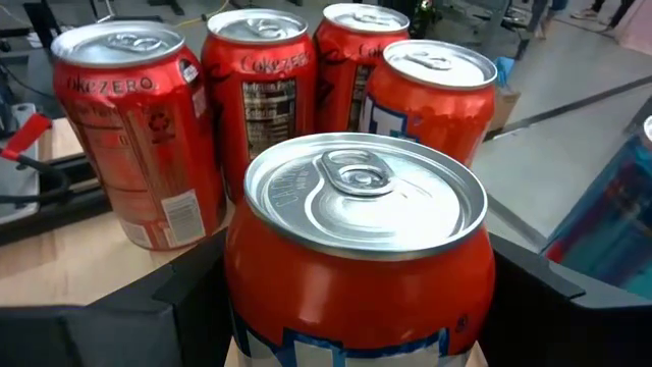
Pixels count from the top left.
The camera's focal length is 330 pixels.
Query: Distance from camera: which is greater, the spot at column 522, row 194 or the red can at column 362, row 234? Return JSON.
Result: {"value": "spot at column 522, row 194"}
Query: Would you say the spot at column 306, row 234 sits under 8 centimeters away from the camera? Return JSON.
Result: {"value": true}
Query: Please report the distance between the lens and the spot at column 231, row 317. Answer in cm. Return JSON.
Result: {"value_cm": 8.4}
Query: Camera-to-spot at column 105, row 120 range? Answer in cm. Return JSON.
Result: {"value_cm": 14.3}
Query: Which object, the spot at column 613, row 104 or the spot at column 420, row 141, has more distance to the camera? Return JSON.
Result: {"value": "spot at column 613, row 104"}
Query: Give me the range from the camera to the spot at column 51, row 253. Answer in cm. Return JSON.
Result: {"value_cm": 25.5}
Query: In three-dimensional space, how far apart are the spot at column 420, row 141 and the red can at column 362, row 234? Answer in cm. Return JSON.
Result: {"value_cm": 10.0}
